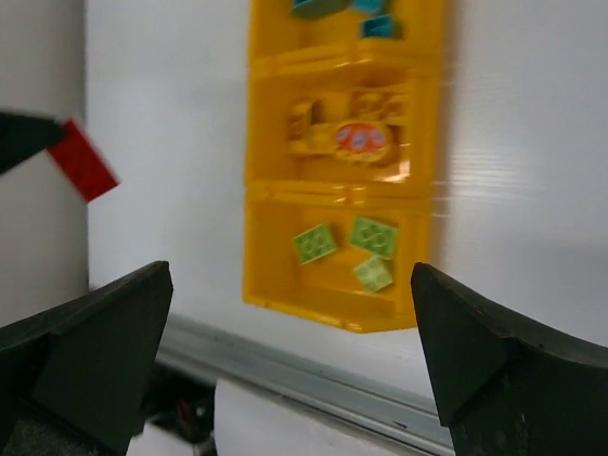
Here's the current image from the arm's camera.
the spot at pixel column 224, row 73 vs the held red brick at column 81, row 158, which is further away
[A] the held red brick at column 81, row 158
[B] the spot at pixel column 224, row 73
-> B
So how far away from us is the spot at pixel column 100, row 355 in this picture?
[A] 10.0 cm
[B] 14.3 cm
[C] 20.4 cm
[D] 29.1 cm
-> A
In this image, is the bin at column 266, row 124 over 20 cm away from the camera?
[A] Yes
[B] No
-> A
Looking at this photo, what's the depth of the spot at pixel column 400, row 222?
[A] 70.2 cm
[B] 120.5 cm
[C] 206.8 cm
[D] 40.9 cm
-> D
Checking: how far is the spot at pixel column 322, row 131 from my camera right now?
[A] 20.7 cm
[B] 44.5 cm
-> B
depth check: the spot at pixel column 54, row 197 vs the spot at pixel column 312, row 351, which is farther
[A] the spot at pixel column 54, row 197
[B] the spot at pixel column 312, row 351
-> A
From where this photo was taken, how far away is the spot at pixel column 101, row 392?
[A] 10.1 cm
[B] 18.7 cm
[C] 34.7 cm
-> A
